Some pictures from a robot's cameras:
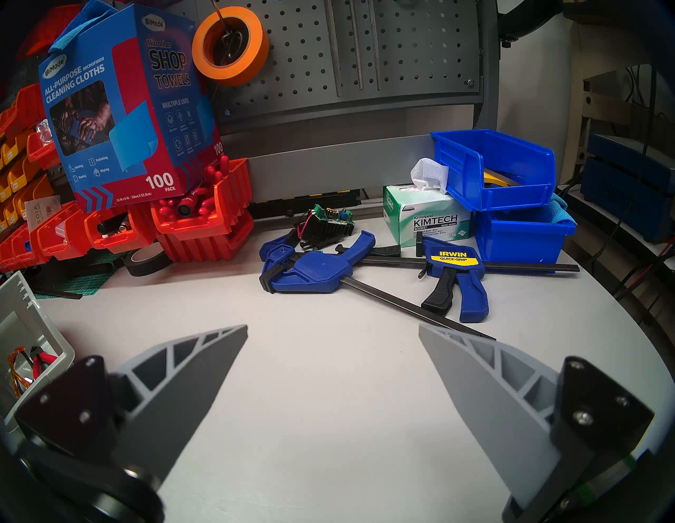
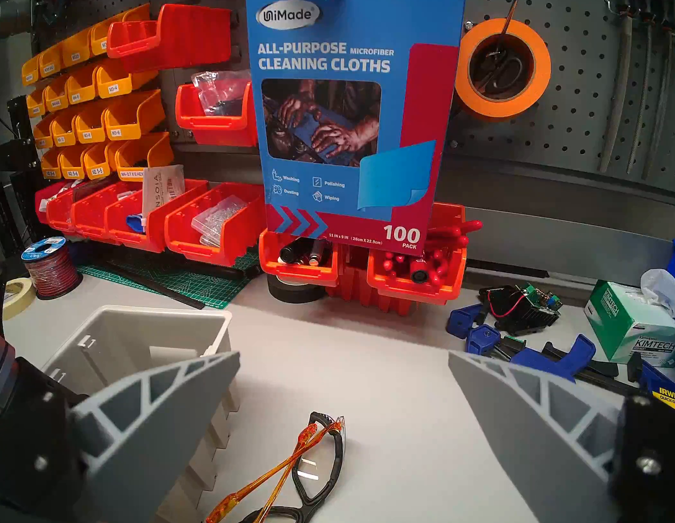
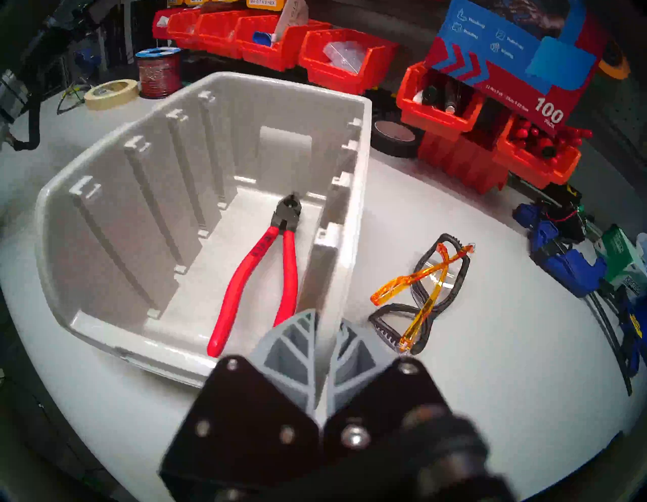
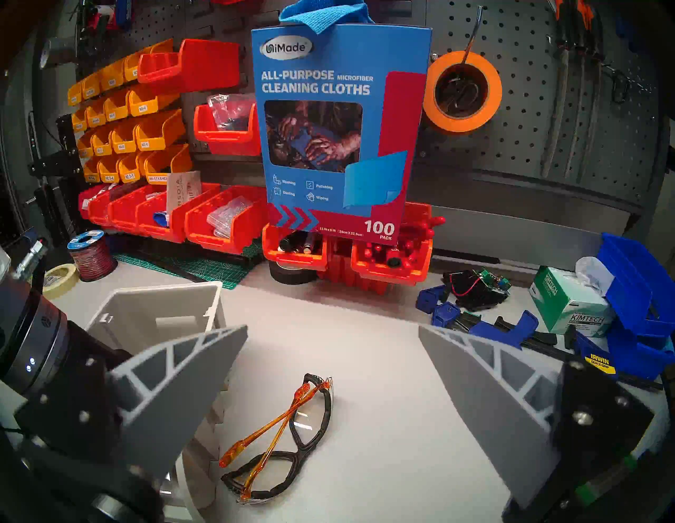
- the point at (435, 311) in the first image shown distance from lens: 28.3 centimeters
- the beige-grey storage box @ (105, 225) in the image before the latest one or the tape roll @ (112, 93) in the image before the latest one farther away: the tape roll
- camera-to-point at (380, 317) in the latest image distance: 43.0 centimeters
